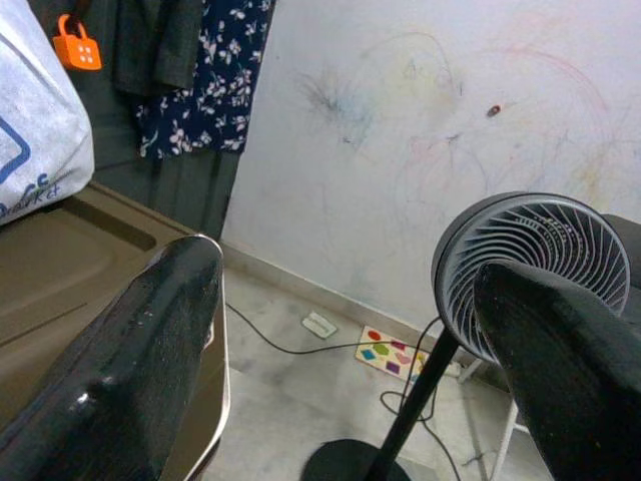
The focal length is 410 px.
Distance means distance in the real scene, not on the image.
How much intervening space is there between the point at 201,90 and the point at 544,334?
1.080 metres

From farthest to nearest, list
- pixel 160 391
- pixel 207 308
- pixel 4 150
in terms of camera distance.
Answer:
pixel 4 150
pixel 207 308
pixel 160 391

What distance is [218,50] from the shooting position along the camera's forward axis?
1.017m

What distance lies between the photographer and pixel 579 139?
1199mm

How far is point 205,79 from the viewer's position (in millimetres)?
1025

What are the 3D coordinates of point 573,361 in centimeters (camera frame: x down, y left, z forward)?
(2.0, -4.0, 6.5)

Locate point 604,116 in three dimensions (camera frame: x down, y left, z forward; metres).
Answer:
(-0.350, -0.813, 1.164)

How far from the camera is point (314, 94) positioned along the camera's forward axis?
53.08 inches

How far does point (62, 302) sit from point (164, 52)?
0.662 m

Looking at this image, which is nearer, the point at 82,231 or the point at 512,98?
the point at 82,231

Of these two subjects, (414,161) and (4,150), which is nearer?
(4,150)

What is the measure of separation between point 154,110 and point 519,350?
0.959m

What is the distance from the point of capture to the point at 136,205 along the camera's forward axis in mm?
370

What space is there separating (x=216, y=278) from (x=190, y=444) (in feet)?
1.108

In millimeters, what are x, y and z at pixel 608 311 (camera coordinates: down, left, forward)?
(13, -50, 70)

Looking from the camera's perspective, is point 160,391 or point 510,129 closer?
point 160,391

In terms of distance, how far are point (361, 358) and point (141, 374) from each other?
1.394m

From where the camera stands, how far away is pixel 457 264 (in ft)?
1.941

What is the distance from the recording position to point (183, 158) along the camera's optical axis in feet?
3.813

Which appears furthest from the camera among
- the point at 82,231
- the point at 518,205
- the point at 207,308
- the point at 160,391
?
the point at 518,205

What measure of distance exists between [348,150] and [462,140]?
370mm

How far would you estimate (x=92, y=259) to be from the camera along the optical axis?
304 millimetres

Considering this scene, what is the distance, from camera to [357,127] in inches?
53.16
